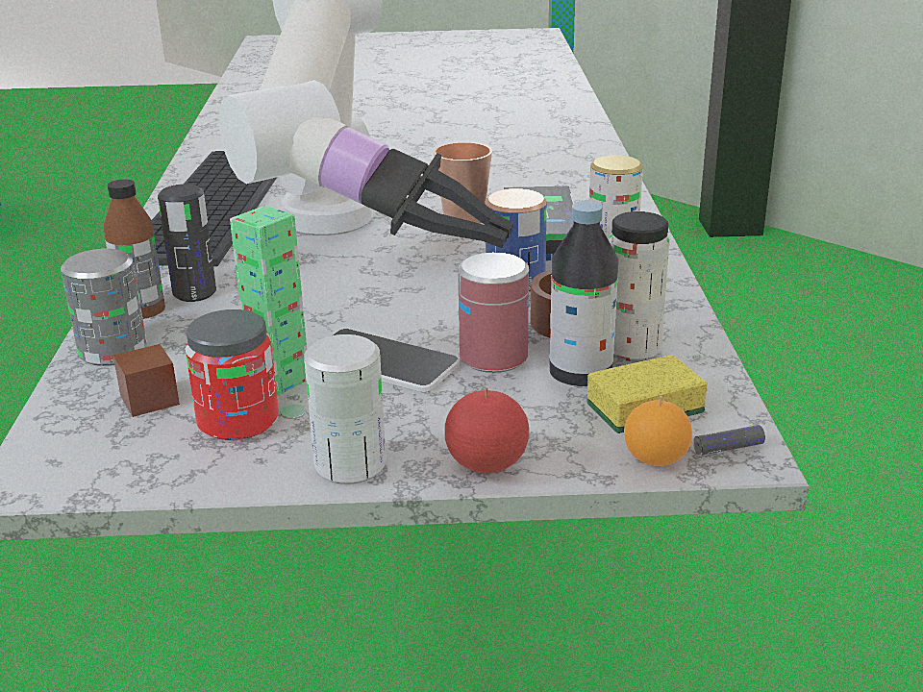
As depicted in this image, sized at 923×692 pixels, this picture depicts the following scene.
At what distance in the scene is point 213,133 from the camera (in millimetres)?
1952

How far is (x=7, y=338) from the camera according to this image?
3078mm

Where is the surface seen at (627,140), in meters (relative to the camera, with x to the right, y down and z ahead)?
(0.598, -0.740, 3.997)

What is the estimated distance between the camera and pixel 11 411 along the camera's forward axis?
2730 mm

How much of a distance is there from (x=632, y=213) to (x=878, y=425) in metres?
1.688

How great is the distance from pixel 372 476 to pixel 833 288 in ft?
8.457

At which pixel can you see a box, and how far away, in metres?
(273,285), 1.089 metres

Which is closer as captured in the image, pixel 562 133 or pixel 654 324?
pixel 654 324

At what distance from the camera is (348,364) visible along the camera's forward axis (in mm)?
944

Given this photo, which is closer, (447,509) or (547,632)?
(447,509)

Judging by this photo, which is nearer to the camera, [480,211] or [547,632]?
[480,211]

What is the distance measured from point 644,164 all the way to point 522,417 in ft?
10.279

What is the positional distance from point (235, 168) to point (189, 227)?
9.7 centimetres

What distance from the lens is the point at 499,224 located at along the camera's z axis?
1204 mm

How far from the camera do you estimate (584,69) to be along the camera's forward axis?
401.7cm

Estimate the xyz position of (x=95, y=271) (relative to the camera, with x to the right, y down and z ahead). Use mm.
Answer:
(-381, -78, 1156)

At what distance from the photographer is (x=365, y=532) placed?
2.279 m

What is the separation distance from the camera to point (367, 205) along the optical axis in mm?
1216
